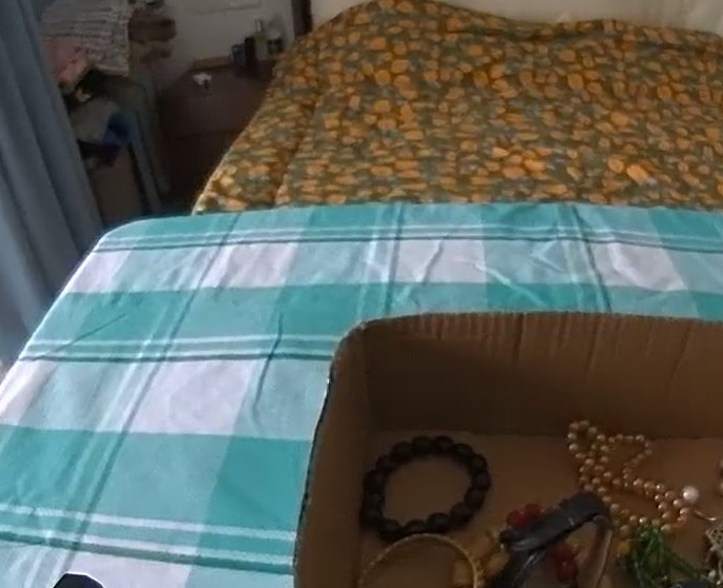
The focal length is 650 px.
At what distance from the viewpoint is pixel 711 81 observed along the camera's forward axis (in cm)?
181.8

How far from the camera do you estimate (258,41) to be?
2351mm

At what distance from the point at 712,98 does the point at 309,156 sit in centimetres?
126.9

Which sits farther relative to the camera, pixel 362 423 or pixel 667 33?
pixel 667 33

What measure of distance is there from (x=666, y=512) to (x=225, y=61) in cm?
241.5

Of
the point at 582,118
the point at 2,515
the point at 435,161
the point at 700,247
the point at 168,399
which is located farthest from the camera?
the point at 582,118

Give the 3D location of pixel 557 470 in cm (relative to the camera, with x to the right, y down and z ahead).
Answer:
(11.8, 10.4, 37.0)

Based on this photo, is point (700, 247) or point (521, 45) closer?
point (700, 247)

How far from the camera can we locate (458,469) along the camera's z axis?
375mm

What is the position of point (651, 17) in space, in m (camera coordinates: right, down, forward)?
(0.982, -1.000, 1.967)

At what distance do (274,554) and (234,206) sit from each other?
104.1cm

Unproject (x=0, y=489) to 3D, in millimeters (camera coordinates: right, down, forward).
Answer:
(-255, 127, 391)

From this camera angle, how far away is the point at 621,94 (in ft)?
5.87

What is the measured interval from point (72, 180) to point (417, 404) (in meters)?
1.72

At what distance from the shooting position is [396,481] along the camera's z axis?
37.1 cm

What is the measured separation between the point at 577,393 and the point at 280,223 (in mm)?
384

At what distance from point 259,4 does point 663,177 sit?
1630 mm

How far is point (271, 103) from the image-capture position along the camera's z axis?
1.89 m

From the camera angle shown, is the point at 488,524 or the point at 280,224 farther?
the point at 280,224

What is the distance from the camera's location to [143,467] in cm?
40.2

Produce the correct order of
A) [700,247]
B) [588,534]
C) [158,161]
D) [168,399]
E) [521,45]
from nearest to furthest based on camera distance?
[588,534] < [168,399] < [700,247] < [521,45] < [158,161]

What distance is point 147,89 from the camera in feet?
7.18

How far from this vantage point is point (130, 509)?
373 millimetres
